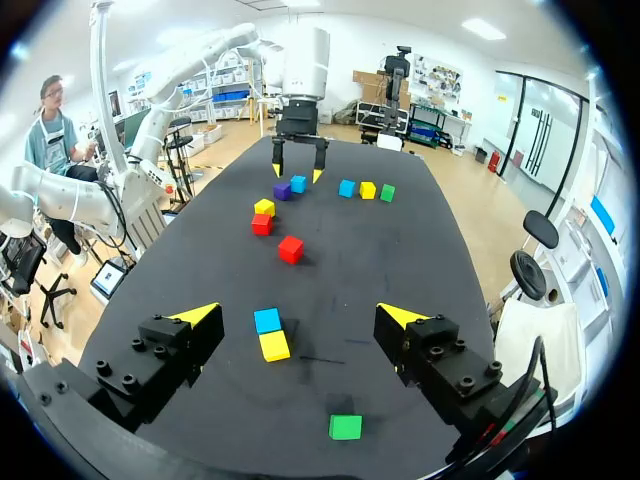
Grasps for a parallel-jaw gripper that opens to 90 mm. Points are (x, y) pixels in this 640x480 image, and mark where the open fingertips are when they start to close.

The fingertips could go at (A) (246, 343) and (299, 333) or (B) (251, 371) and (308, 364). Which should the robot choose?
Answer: A

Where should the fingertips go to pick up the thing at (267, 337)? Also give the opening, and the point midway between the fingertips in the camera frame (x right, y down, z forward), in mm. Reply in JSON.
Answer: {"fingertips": [[253, 342], [292, 333]], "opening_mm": 52, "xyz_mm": [-44, 136, 247]}

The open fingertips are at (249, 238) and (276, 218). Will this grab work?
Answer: Yes

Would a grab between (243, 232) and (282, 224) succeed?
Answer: Yes

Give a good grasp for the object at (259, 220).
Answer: [[250, 226], [276, 229]]

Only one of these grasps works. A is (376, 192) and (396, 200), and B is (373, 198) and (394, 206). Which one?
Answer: A

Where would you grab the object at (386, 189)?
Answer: [[377, 192], [396, 199]]

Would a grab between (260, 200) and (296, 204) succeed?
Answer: No

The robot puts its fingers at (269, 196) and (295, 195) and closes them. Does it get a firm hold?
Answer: Yes

